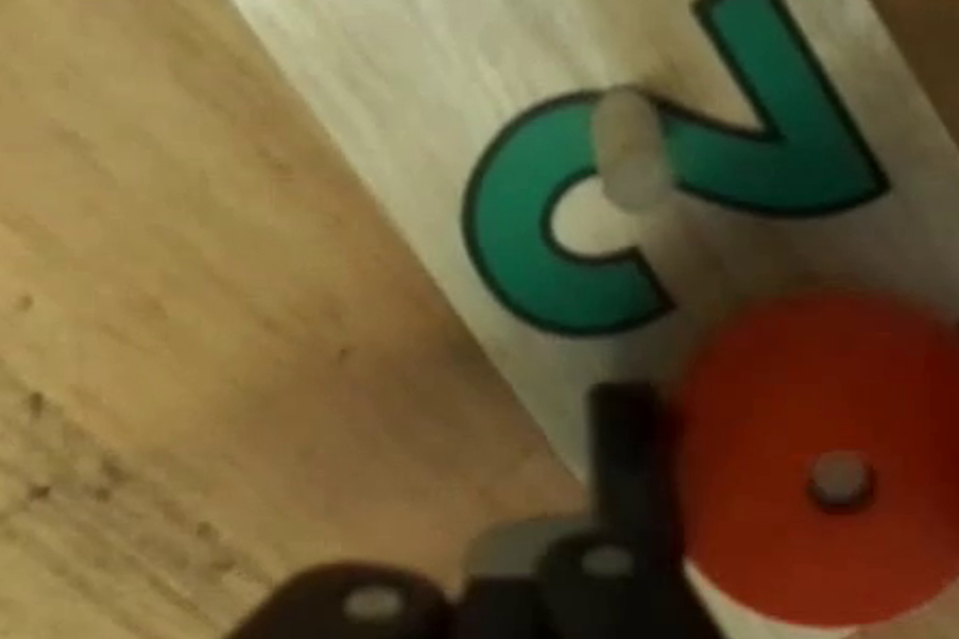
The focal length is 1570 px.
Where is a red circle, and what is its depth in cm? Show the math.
Pixel: (829, 374)
Edge pixels: (843, 292), (843, 627)
Size in pixels = 627 - 292 = 335 px
Physical size ≈ 3.4 cm
Depth = focal length · physical size / size in pixels = 1570 · 3.4 / 335 = 15.9 cm
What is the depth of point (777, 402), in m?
0.158
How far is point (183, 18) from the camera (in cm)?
16.8
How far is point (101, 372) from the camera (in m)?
0.183
